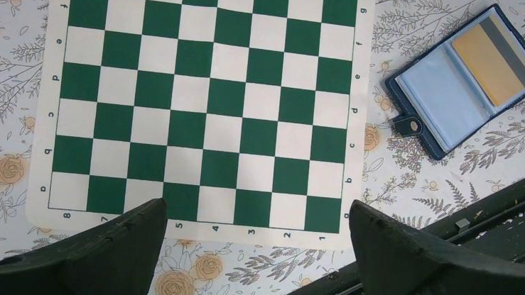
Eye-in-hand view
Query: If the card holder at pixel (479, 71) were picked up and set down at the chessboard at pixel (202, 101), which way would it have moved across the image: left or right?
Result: Left.
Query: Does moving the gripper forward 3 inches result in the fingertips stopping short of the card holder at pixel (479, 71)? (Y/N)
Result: Y.
